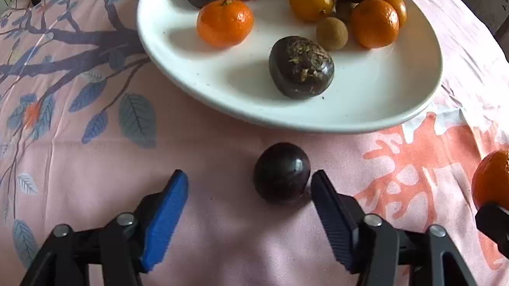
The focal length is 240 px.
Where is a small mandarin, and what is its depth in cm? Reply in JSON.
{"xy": [225, 22], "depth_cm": 14.3}
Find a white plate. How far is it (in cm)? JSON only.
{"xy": [383, 98], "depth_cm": 14.4}
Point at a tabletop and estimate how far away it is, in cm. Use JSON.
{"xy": [248, 271], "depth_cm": 9.8}
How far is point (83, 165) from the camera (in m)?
0.120
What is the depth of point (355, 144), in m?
0.134
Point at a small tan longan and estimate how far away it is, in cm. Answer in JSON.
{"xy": [332, 33], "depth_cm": 15.2}
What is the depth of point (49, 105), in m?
0.141
